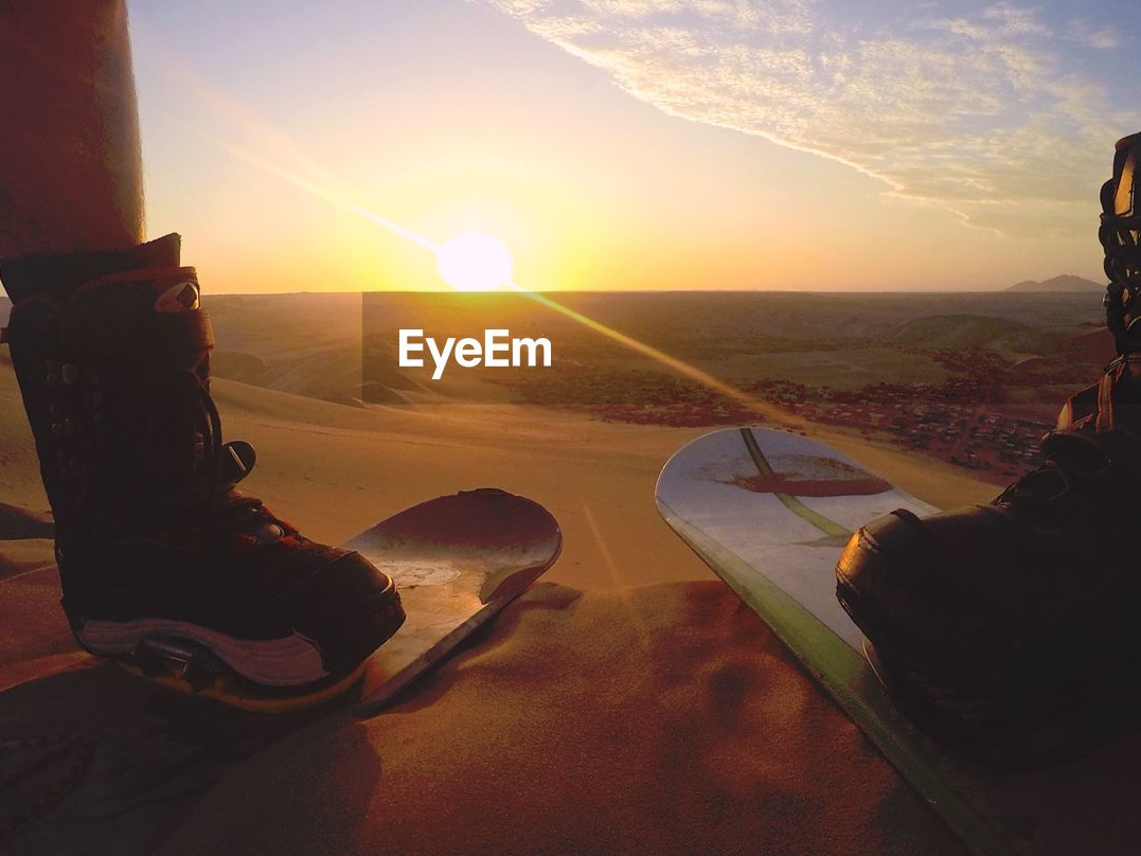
Input: Give me the longest visible dimension of the black motocross boot at (172, 487). Answer in a sentence.
Output: The true length of the black motocross boot at (172, 487), not its pixel size, is 33.9 cm.
Input: Order the boot sole at (232, 652) and the sandboard at (433, 599) by distance to the camera: which is closest? Answer in a sentence.
Output: Out of the boot sole at (232, 652) and the sandboard at (433, 599), closest to the camera is the boot sole.
